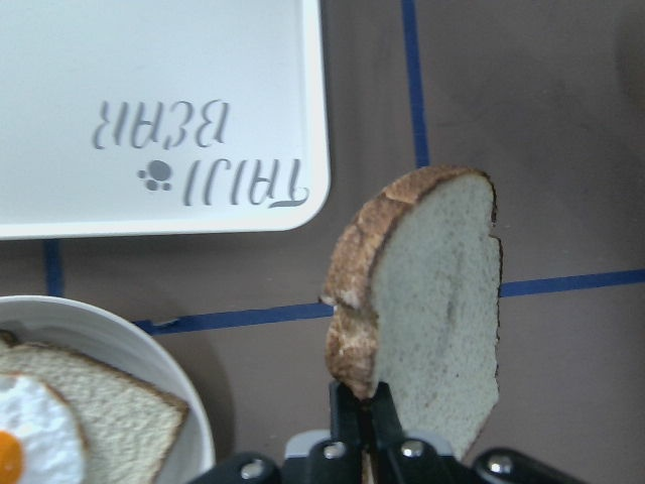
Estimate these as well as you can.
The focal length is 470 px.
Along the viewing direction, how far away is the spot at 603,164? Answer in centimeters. 34.7 cm from the camera.
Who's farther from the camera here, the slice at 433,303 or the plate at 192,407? I think the plate.
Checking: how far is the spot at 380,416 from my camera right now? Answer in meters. About 0.133 m from the camera.
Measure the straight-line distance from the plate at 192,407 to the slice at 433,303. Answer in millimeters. It comes to 182 mm.
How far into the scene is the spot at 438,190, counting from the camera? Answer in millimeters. The depth is 144 mm.
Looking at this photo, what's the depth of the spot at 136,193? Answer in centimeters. Approximately 29.4 cm.
